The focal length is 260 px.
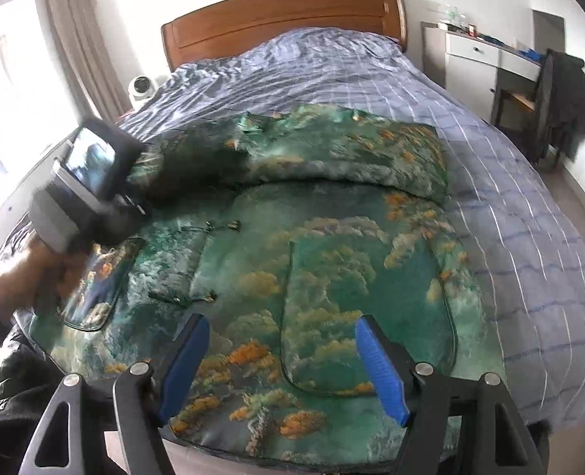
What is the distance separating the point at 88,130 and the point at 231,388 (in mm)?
245

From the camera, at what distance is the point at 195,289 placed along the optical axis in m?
0.228

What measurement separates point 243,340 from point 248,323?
0.014 meters

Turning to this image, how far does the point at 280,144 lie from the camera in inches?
15.02

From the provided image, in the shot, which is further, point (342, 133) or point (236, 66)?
point (236, 66)

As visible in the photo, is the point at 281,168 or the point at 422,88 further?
the point at 422,88

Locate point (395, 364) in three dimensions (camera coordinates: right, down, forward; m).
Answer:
(0.037, 0.044, 0.077)

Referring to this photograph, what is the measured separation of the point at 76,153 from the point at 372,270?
0.277 m

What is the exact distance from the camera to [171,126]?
2.262 ft

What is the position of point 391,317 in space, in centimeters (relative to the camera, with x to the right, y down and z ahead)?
(7.7, 6.1, 17.9)

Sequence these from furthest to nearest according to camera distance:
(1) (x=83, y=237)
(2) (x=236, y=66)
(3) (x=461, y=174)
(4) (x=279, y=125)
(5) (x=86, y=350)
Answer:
(2) (x=236, y=66)
(4) (x=279, y=125)
(3) (x=461, y=174)
(5) (x=86, y=350)
(1) (x=83, y=237)

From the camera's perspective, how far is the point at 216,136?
506 mm

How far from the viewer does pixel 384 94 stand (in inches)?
24.88

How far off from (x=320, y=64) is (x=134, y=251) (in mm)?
1285

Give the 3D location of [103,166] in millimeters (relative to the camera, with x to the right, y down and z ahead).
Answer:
(-146, -58, 154)

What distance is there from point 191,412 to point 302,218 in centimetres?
21.2

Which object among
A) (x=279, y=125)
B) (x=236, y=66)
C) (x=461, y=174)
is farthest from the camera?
(x=236, y=66)

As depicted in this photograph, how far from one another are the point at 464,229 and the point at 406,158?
11.9cm

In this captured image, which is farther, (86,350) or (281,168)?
(281,168)

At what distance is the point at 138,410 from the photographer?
1.96 inches

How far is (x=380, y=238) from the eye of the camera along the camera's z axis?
22.9cm

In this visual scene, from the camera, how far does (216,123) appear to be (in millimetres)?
541

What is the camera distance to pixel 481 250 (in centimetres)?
23.1
